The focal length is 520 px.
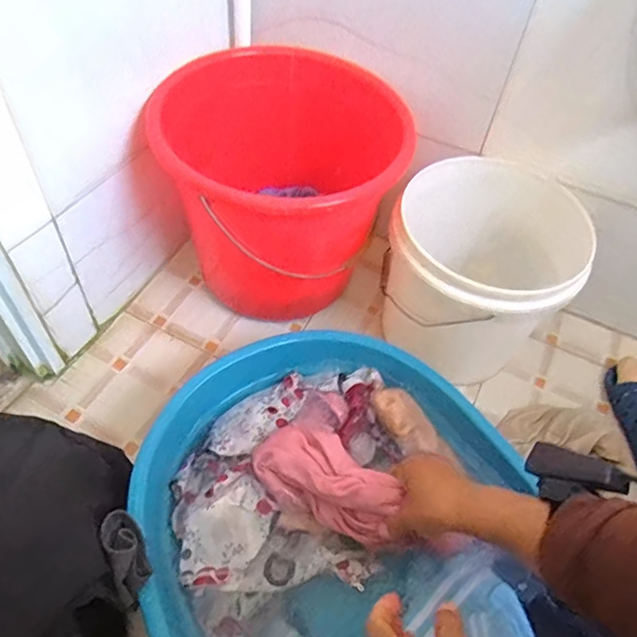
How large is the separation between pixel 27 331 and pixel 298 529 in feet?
1.43

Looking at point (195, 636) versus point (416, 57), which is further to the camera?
point (416, 57)

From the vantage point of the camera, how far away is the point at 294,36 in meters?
0.79

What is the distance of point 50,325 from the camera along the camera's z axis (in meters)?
0.72

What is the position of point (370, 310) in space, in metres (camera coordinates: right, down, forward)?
(0.088, -0.013, 0.890)

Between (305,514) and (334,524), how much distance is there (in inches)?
1.44

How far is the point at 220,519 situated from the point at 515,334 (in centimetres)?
55.8

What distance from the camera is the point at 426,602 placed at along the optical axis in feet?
1.77

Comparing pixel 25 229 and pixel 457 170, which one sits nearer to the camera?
pixel 25 229

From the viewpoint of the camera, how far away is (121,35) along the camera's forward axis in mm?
805

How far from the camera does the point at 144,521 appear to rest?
525mm

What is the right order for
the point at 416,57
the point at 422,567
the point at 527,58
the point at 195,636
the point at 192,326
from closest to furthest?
the point at 195,636 < the point at 422,567 < the point at 527,58 < the point at 416,57 < the point at 192,326

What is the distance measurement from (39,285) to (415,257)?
1.567 ft

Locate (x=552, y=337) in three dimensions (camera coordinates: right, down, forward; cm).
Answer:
(38.9, 3.2, 86.8)

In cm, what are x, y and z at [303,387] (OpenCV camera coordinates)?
(-1.9, 8.9, 67.5)

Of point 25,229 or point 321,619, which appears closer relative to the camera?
point 321,619

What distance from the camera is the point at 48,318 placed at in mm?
708

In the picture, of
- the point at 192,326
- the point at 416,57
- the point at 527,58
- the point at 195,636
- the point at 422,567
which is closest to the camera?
the point at 195,636

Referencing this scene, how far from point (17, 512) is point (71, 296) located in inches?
13.20

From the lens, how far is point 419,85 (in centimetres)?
77.5

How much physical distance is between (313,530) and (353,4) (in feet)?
2.30

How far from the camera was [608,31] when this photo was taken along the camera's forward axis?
0.60 m

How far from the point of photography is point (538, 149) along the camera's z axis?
29.31 inches
